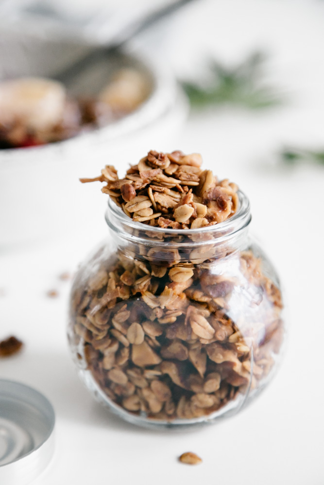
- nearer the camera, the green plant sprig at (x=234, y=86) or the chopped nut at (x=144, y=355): The chopped nut
